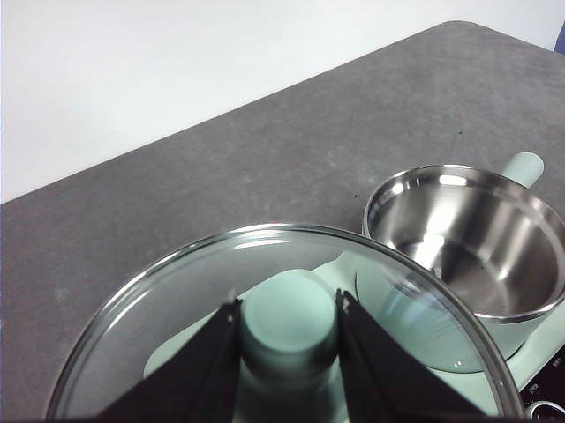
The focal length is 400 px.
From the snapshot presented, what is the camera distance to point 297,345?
100mm

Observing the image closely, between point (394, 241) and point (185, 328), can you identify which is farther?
point (394, 241)

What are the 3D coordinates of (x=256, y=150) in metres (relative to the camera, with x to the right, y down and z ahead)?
(-0.050, -0.095, 0.616)

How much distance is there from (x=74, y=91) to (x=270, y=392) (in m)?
0.541

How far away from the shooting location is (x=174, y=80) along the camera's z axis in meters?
0.601

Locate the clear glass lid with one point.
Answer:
(168, 308)

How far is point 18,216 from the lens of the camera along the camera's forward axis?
53.7cm

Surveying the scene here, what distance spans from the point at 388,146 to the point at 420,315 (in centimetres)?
47.2

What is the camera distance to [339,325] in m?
0.109

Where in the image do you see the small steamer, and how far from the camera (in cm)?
[467,248], 38.3 cm

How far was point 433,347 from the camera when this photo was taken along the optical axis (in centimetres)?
16.9

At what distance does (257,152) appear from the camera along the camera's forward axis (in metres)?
0.611

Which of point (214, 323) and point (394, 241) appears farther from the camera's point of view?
point (394, 241)

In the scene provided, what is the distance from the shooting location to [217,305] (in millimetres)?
167

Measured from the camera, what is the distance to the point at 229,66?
64.2 centimetres

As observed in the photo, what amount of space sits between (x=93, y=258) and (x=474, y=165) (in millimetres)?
525

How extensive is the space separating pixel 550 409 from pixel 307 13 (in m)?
0.632

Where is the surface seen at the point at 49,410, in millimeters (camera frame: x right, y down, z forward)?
(-76, 63, 127)

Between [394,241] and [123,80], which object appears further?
[123,80]
